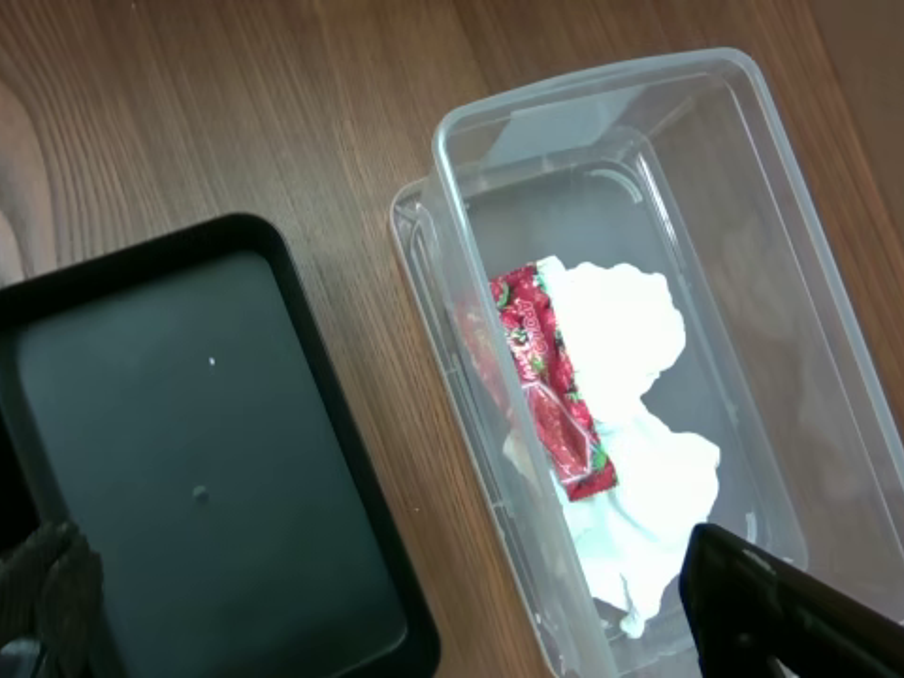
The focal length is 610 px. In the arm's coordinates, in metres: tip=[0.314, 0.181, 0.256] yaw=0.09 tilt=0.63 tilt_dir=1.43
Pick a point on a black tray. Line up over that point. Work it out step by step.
Black tray: pixel (145, 407)
Going straight down, the gripper lands at: (310, 466)
Error right in the picture ≈ -0.094 m
Error up in the picture ≈ 0.033 m
Picture right, in the arm's axes = (cos(yaw), sin(yaw)) = (cos(0.09), sin(0.09)) = (0.996, 0.090)
Picture up, in the arm's axes = (-sin(yaw), cos(yaw)) = (-0.090, 0.996)
Move = error right × picture right + error up × picture up = -0.094 × (0.996, 0.090) + 0.033 × (-0.090, 0.996) = (-0.097, 0.024) m
New position = tip + move = (0.314, 0.181) + (-0.097, 0.024) = (0.217, 0.205) m
Distance to move = √((-0.097)² + 0.024²) = 0.100 m
Lined up before the move (within 0.02 m)? 0.100 ≥ 0.02, so no
